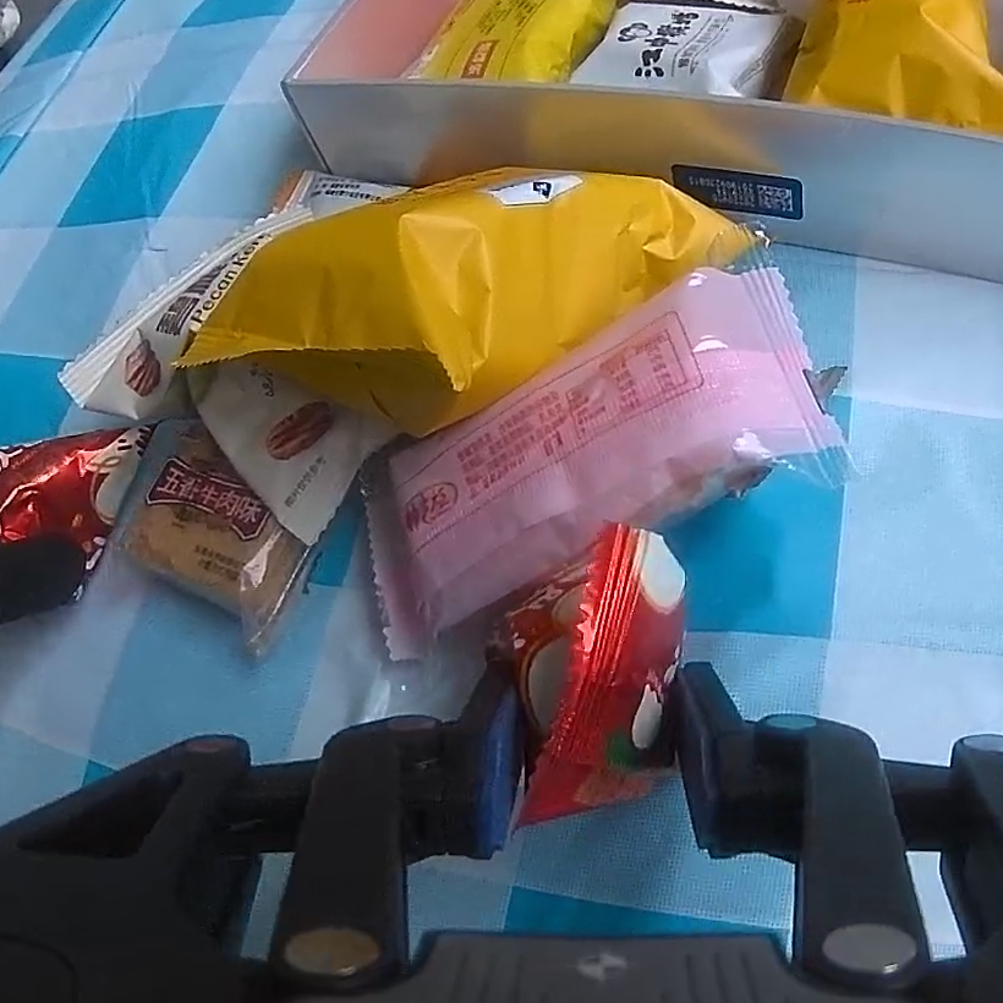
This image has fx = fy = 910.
The yellow pack at column 418, row 306 appears at a camera distance of 0.148 m.
The box at column 988, row 207 appears at a camera distance of 0.187 m.
The pink pack at column 669, row 411 appears at a camera distance of 0.156 m.
A grasp on the yellow pack at column 418, row 306 requires a jaw opening of about 0.041 m.
